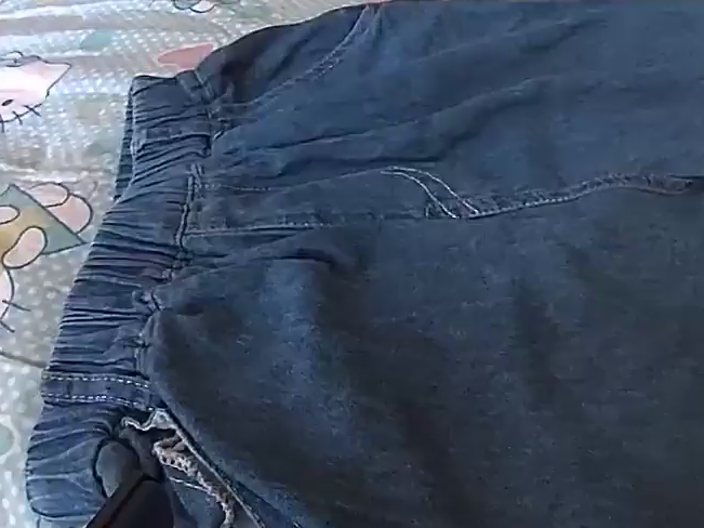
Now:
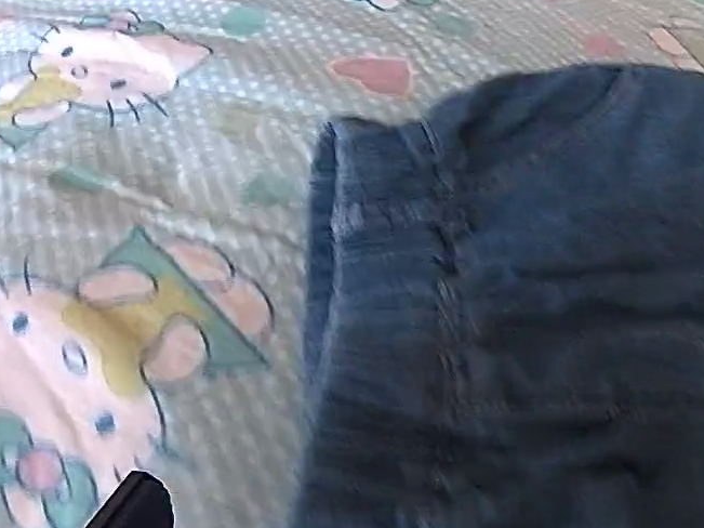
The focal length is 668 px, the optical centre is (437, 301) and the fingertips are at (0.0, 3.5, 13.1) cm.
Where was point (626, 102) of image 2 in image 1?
[369, 28]
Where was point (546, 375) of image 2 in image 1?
[260, 206]
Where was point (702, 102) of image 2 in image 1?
[444, 17]
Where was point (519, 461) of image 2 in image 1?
[227, 258]
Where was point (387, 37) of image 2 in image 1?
[200, 30]
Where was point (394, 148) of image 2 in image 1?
[174, 91]
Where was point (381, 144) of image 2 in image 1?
[164, 89]
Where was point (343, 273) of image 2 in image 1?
[134, 176]
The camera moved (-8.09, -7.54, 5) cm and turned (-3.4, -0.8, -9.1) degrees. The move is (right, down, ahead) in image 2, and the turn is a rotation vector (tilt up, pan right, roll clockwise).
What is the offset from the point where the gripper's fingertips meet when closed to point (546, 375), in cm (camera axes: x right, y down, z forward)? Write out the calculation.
Match in image 1: (260, 206)
Lens distortion: small
With the camera's turn undone = (260, 206) rotated by (3.4, 0.8, 9.1) degrees = (288, 139)
Disparity in x = 288 − 546 = -258 px
Pixels from centre = 288 − 437 = -149 px
Depth = (focal length × move right − pixels from centre × move ahead) ÷ disparity = (668 × (-8.09) − (-149) × 5) ÷ (-258) = (-5404.12 − (-745)) ÷ (-258) = -4659.12 ÷ (-258) = 18.1 cm
Right of the camera = (x − centre x) × depth ÷ focal length = (546 − 437) × 18.1 ÷ 668 = 3.0 cm
Down from the camera = (y − centre y) × depth ÷ focal length = (375 − 301) × 18.1 ÷ 668 = 2.0 cm
From the fingertips = (right, down, depth) − fingertips = (3.0, 2.0, 18.1) − (0.0, 3.5, 13.1) = (3.0, -1.5, 5.0) cm
Between the fingers? no
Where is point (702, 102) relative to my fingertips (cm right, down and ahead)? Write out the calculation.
Match in image 1: (444, 17)
Lens distortion: too large to triangulate
Estimated depth ≈ 25.9 cm
Right of the camera ≈ 11.2 cm
Down from the camera ≈ -8.5 cm
From the fingertips = (right, down, depth) − fingertips = (11.2, -8.5, 25.9) − (0.0, 3.5, 13.1) = (11.2, -12.0, 12.8) cm
Between the fingers? no
